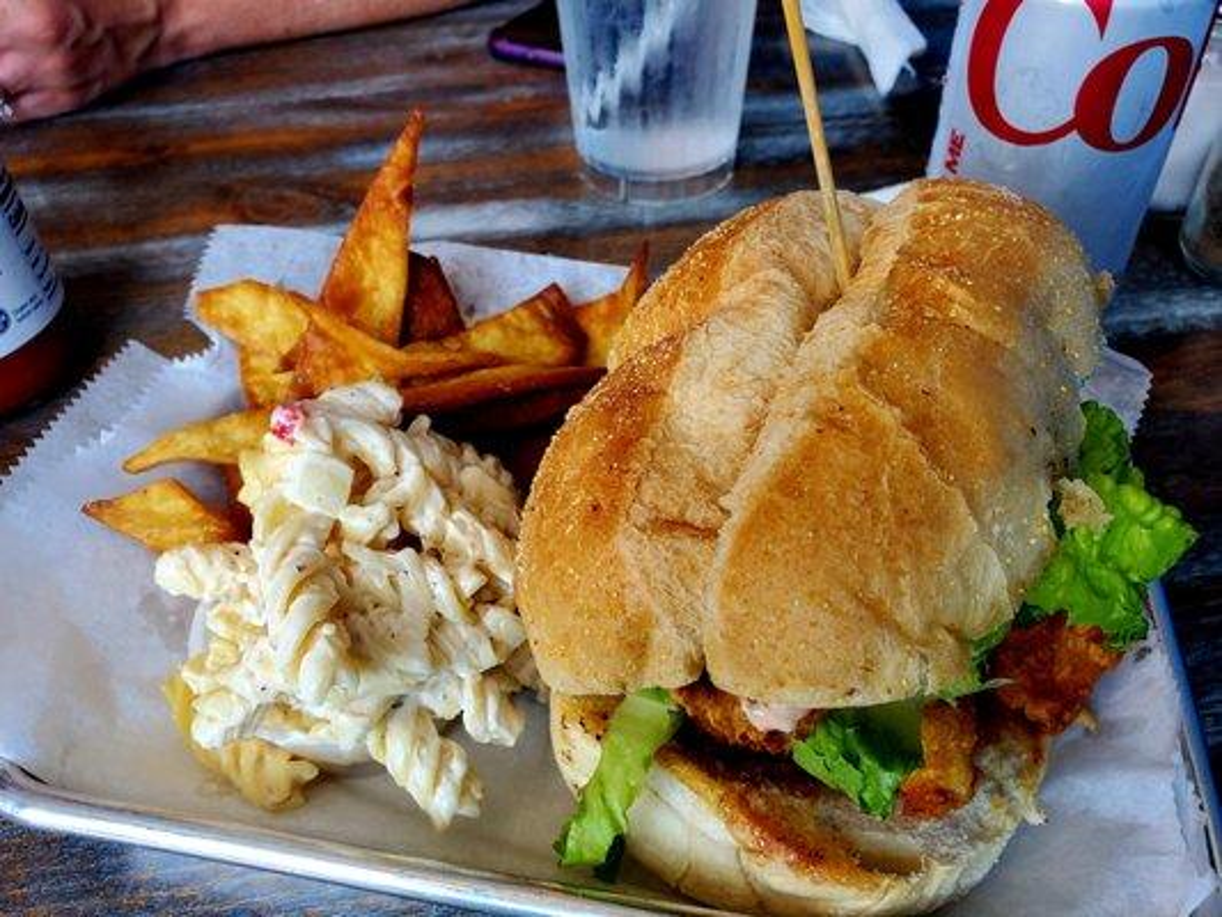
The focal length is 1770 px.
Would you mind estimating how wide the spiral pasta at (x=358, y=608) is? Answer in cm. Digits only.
9
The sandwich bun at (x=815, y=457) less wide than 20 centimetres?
yes
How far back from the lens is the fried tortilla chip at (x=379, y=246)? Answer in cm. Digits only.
45
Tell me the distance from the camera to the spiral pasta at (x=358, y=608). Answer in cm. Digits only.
39
